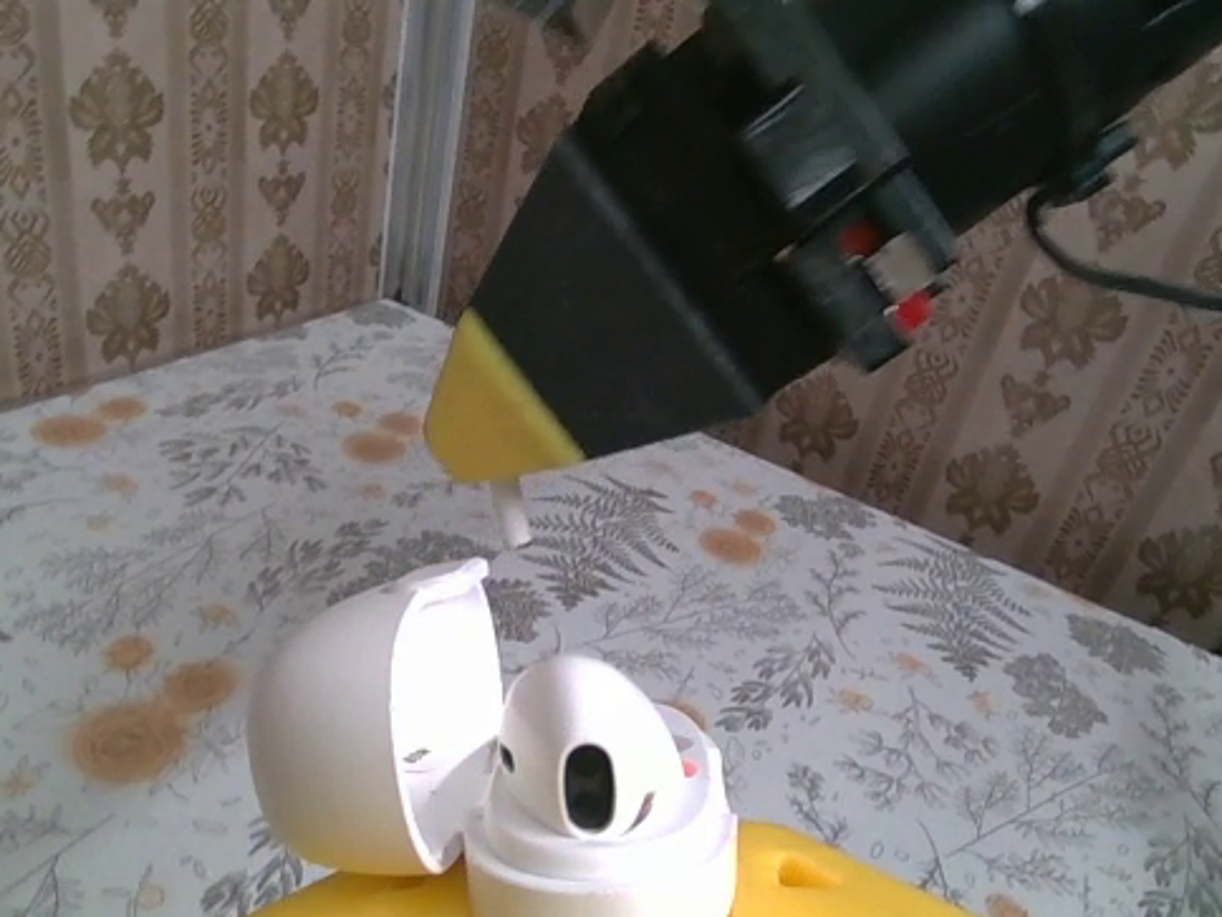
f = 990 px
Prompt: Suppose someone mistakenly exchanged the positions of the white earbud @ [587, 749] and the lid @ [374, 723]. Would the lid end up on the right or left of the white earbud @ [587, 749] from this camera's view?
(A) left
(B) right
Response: B

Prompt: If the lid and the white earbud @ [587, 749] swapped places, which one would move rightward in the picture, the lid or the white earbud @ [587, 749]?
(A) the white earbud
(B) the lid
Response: B

